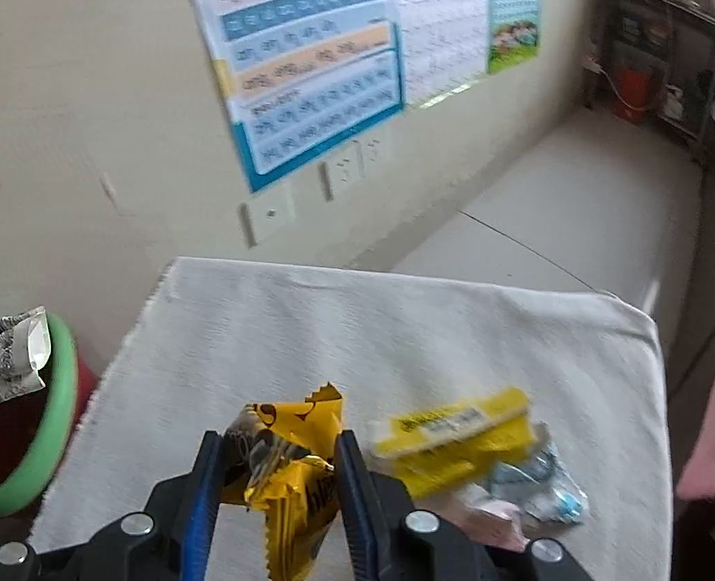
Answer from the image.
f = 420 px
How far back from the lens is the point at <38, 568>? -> 4.7 centimetres
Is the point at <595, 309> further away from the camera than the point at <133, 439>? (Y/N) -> Y
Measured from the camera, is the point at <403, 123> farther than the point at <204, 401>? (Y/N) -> Y
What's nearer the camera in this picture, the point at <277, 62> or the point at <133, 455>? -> the point at <133, 455>
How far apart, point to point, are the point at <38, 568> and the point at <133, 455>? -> 29.6 centimetres
